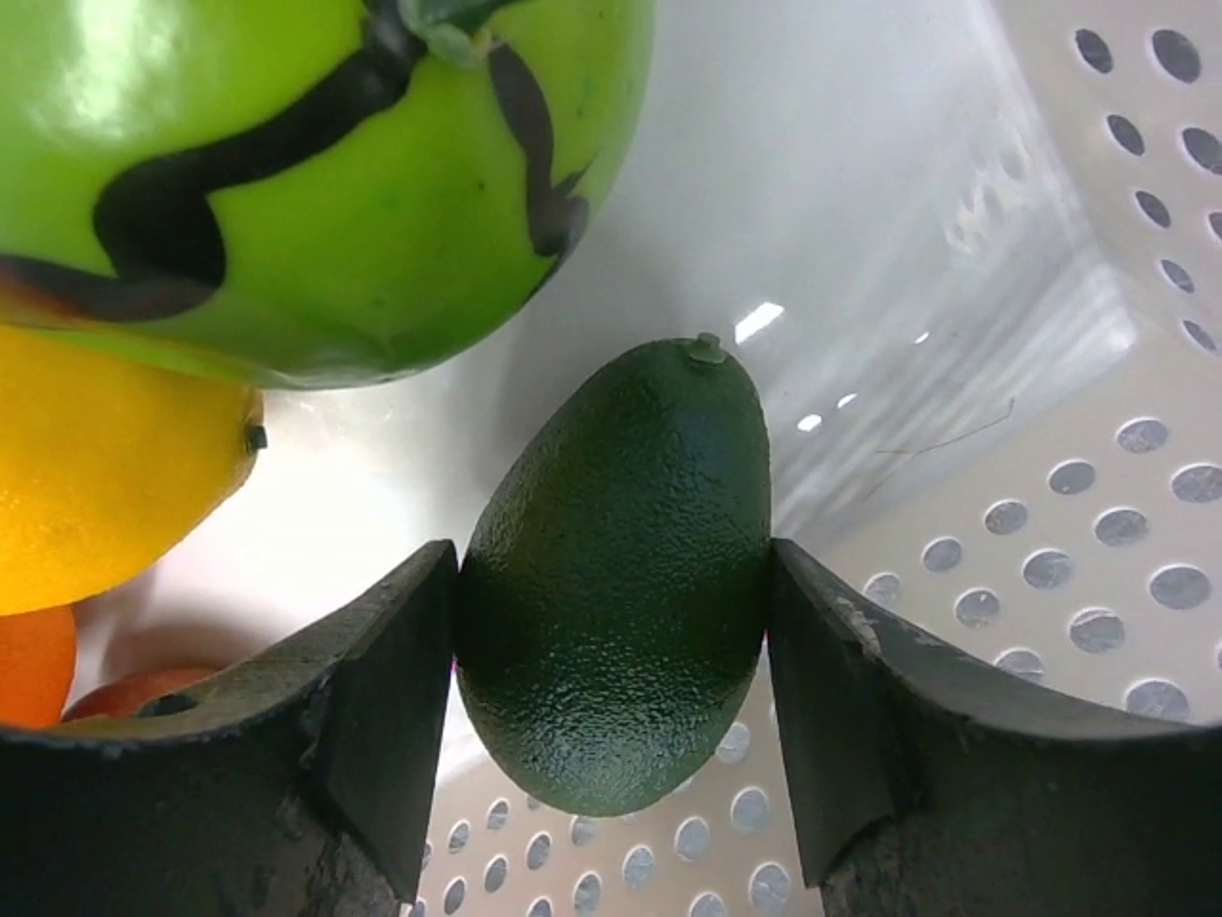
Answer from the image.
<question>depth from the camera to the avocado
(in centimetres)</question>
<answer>12.2cm.</answer>
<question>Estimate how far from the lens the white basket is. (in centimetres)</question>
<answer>13.9cm.</answer>
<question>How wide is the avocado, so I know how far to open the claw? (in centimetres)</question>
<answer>5.5cm.</answer>
